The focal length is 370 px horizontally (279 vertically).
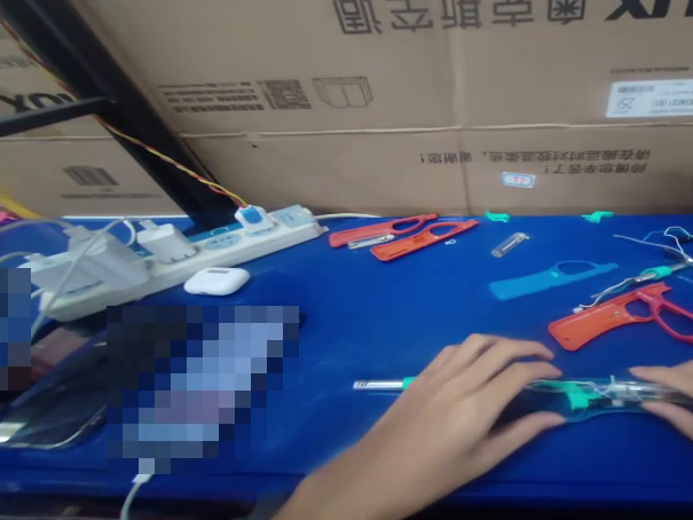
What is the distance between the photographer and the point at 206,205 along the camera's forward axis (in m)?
0.647

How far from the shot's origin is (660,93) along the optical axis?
0.892 feet

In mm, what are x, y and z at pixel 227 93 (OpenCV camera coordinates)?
(-123, -249, 472)

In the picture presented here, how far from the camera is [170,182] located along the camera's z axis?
61.2cm

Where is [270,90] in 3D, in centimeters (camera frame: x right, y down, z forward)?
(-7.8, -24.8, 44.5)

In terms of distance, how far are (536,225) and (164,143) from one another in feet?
1.613

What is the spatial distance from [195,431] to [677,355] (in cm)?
39.3

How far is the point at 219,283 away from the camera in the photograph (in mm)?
496

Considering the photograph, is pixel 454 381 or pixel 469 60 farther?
pixel 469 60

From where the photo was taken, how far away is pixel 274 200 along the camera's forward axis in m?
0.613

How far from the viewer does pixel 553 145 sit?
0.371 m

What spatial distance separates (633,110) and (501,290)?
0.986 feet

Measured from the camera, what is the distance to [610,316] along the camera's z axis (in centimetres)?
29.7

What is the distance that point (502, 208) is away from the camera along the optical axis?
0.480m

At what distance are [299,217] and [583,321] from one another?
1.324 feet

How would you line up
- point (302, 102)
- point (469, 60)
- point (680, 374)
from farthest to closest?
point (302, 102)
point (469, 60)
point (680, 374)

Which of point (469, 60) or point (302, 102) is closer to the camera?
point (469, 60)

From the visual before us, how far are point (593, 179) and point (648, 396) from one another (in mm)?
332

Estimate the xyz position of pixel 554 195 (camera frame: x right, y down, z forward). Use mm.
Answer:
(272, -112, 432)

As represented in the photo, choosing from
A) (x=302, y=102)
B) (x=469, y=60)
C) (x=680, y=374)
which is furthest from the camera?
(x=302, y=102)

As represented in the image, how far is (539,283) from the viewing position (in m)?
0.359

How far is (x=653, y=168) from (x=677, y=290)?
204 mm
